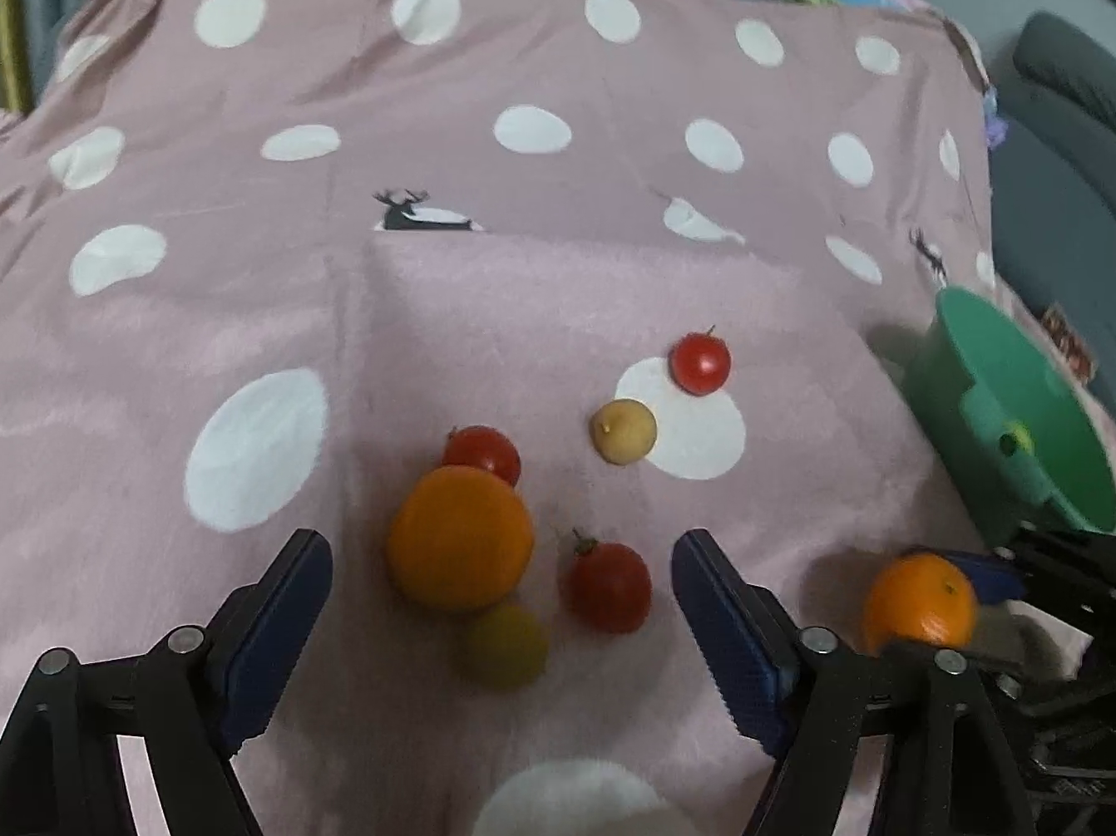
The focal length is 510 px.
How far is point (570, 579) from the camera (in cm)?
16.1
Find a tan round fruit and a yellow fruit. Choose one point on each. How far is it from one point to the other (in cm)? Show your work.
Tan round fruit: pixel (624, 430), depth ≈ 20.0 cm
Yellow fruit: pixel (505, 648), depth ≈ 13.7 cm
Difference across the image ≈ 7.7 cm
Depth difference = 20.0 − 13.7 = 6.3 cm
Straight-line distance = √(difference across the image² + depth difference²) = √(7.7² + 6.3²) = 9.9 cm
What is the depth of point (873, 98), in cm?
45.0
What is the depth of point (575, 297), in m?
0.258
